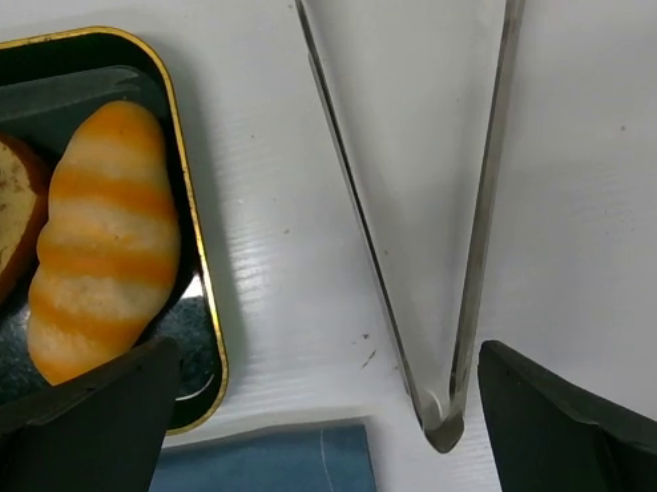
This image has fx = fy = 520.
Question: To get the dark green tray at (32,88) out of the picture by the shortest sideways route, do I slide it right or left?
Answer: Left

Question: Pulling the dark green tray at (32,88) toward the side edge of the photo it's farthest from: right or left?
Answer: Right

